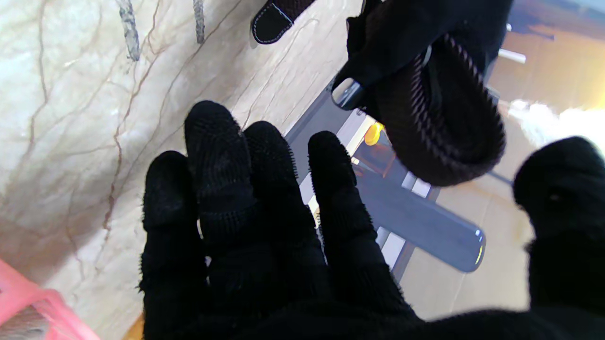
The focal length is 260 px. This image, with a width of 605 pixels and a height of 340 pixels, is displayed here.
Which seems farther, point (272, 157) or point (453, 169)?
point (453, 169)

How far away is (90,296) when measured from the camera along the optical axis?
25.5cm

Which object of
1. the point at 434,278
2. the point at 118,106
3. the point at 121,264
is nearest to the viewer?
the point at 118,106

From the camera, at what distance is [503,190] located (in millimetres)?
453

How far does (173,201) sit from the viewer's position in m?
0.086

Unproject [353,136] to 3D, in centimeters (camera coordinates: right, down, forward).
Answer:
(10.3, -6.7, 52.0)

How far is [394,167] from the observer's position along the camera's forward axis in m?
0.475

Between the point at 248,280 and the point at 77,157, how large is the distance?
0.163 m

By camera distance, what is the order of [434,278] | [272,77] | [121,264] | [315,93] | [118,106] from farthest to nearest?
[315,93] > [434,278] > [272,77] > [121,264] > [118,106]

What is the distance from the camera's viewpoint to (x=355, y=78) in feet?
0.431

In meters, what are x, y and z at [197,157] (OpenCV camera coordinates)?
(-0.032, -0.004, 0.079)

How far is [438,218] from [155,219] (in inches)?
17.35

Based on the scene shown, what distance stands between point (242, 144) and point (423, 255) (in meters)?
0.404

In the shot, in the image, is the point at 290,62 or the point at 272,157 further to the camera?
the point at 290,62

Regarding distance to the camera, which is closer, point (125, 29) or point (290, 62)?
point (125, 29)

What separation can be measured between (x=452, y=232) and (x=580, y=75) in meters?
0.550

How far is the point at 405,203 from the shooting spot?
441 mm

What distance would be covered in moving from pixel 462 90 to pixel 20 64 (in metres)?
0.208

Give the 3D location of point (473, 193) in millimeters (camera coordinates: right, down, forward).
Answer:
(300, 41, 450)

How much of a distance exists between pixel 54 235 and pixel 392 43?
250 mm

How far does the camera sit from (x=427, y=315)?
1.192ft

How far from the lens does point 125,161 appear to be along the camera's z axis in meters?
0.204

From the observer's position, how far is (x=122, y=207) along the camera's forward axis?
0.748 feet
